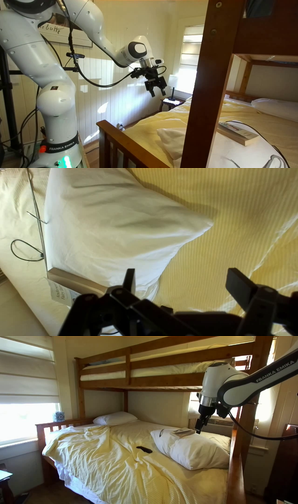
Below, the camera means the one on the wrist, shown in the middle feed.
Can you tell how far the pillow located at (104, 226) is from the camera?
38.2 cm.
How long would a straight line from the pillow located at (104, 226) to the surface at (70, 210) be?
8.7 cm.
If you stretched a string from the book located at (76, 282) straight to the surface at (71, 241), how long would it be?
12.3 cm.
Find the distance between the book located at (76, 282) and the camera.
47.4 cm.
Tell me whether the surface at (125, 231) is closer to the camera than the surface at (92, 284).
Yes.
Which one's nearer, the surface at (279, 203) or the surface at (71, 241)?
The surface at (279, 203).
